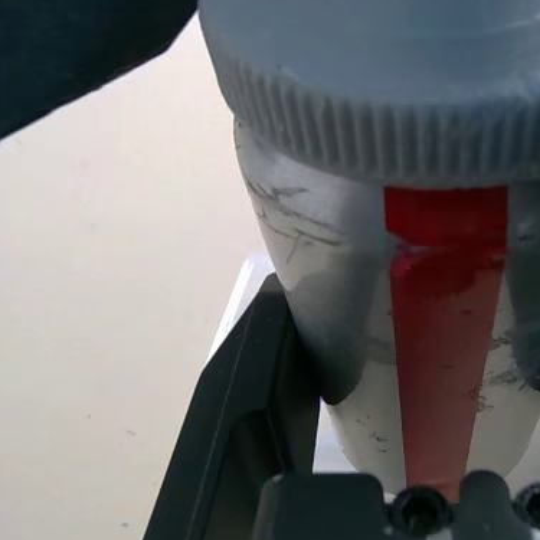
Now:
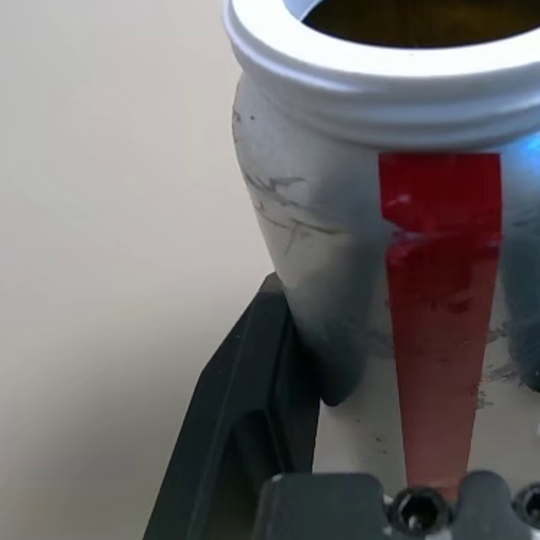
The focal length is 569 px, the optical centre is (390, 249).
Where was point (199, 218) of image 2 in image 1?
[45, 315]
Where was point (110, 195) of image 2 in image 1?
out of view
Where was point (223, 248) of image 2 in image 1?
[76, 343]
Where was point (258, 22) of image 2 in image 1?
moved
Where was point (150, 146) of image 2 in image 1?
out of view
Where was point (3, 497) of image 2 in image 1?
out of view
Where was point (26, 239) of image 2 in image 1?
out of view
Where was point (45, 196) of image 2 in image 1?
out of view
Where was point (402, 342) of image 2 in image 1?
on the gripper
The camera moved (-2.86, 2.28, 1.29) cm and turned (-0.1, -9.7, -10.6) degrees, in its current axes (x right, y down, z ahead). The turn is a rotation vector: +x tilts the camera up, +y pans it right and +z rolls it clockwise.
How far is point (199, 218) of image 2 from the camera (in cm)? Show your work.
Same point in image 1: (45, 315)
Lens distortion: small
Without the rotation = (45, 315) rotated by (0.1, 9.7, 10.6) degrees = (160, 258)
Disparity in y = 258 − 218 = 40 px
Pixels from centre = 258 − 249 = 9 px
Depth = (focal length × move down − pixels from centre × move ahead) ÷ disparity = (569 × 2.28 − 9 × 1.29) ÷ 40 = (1297.32 − 11.61) ÷ 40 = 1285.71 ÷ 40 = 32.1 cm
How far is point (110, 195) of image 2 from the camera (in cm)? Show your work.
Same point in image 1: out of view, so can't triangulate
Estimated depth ≈ 33.5 cm
